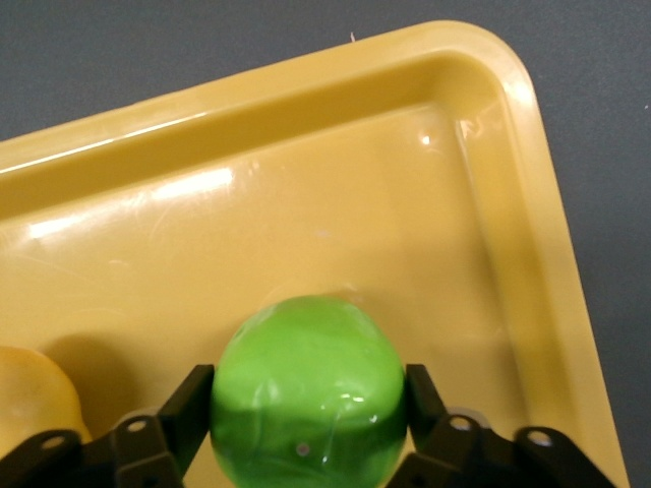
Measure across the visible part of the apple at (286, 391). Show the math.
True span ≈ 6.5 cm
Edge pixels: (212, 391), (405, 391)
Apparent span = 405 − 212 = 193 px
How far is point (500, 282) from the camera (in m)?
0.185
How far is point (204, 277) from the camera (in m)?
0.184
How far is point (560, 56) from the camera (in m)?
0.186
